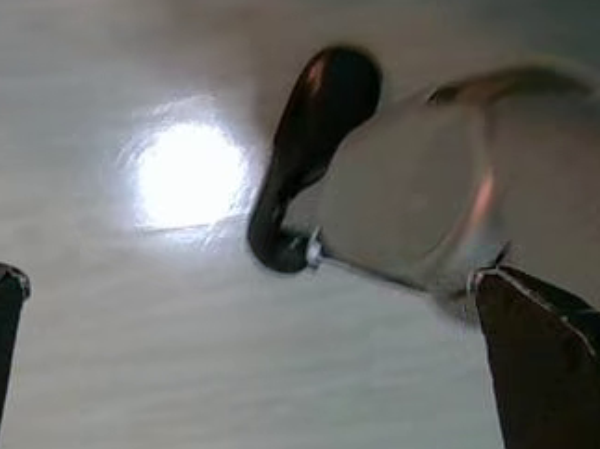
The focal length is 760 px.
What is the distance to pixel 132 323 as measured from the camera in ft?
2.147

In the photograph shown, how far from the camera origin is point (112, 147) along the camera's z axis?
0.610 metres

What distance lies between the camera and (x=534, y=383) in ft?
0.325

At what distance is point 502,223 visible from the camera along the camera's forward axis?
0.236 meters

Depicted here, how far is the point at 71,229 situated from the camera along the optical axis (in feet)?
2.045

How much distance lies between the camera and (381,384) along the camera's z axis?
0.728m

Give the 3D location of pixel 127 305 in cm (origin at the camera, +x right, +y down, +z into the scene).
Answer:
(-15.2, 7.1, 65.0)

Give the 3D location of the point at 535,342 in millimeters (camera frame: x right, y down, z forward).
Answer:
(29, 15, 99)

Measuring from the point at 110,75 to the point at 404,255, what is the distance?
0.385 m

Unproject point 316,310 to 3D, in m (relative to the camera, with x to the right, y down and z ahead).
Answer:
(0.014, 0.077, 0.682)

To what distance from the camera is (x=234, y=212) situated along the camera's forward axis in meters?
0.644

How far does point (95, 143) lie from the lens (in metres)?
0.607

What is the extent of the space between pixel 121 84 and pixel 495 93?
39.7cm

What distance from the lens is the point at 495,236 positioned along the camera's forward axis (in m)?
0.240
